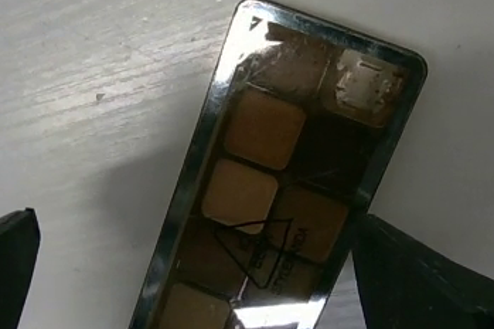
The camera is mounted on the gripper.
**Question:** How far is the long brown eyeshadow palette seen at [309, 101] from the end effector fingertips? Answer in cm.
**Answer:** 4.7 cm

